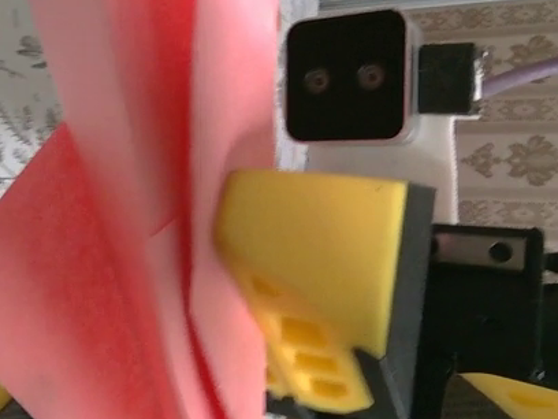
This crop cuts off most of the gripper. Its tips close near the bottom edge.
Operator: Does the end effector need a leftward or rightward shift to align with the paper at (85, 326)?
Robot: left
